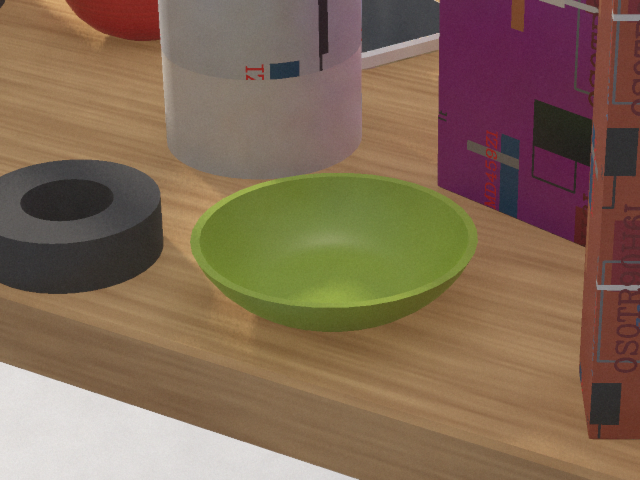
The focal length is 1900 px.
- the bowl @ (334, 249) camera depth: 64.9 cm
- direct distance the spot at (574, 100)–the bowl @ (334, 249): 9.5 cm
- range to the spot at (17, 69): 80.5 cm
- lens-to-spot at (574, 100) distance: 63.5 cm
- distance camera to the spot at (334, 141): 71.3 cm
- farther from viewpoint the spot at (187, 180) vs the spot at (152, 43): the spot at (152, 43)
